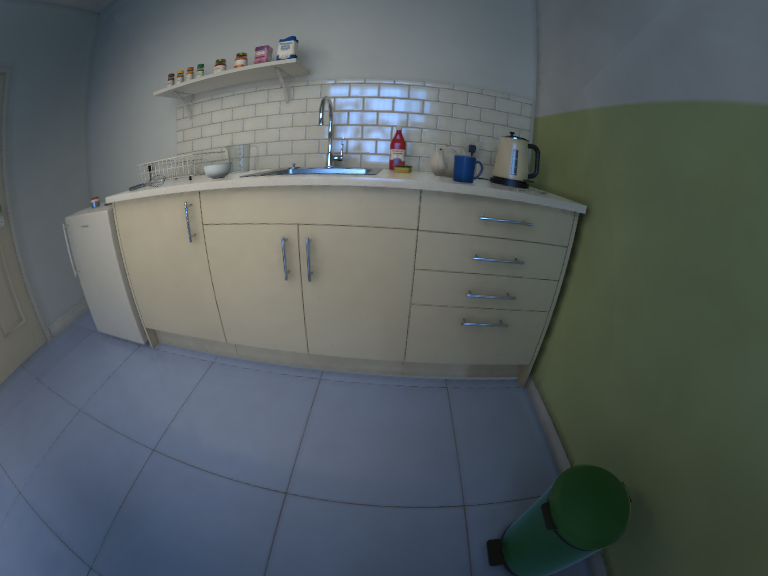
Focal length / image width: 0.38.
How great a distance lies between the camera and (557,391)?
40.28 inches

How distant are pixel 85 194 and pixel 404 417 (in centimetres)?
287.8

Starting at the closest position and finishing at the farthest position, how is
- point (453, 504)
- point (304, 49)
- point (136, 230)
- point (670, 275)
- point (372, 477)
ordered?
point (670, 275)
point (453, 504)
point (372, 477)
point (136, 230)
point (304, 49)

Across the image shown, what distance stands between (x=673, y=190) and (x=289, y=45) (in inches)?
62.80

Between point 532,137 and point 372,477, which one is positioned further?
point 532,137

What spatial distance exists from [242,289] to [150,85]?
166.6cm

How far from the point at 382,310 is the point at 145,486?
1194 mm

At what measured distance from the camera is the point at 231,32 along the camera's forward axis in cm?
108.0

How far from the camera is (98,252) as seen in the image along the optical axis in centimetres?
106.1

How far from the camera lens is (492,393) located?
1277 millimetres

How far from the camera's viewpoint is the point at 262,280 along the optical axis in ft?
3.655

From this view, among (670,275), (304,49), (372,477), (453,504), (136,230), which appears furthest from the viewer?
(304,49)

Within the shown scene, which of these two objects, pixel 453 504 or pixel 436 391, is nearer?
pixel 453 504

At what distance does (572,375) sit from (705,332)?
0.613 metres

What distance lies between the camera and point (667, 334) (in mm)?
499

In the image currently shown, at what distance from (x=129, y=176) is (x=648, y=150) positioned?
9.183 ft

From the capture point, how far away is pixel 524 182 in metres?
1.094

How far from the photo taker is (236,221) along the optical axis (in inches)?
39.75

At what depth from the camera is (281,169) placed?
1321 millimetres

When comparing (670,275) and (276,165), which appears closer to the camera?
(670,275)

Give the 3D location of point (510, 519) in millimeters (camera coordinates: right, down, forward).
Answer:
(424, 776, 706)

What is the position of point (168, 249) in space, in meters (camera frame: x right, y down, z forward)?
(-0.971, -0.173, 1.070)

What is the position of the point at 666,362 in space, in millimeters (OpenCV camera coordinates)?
(725, 191, 488)
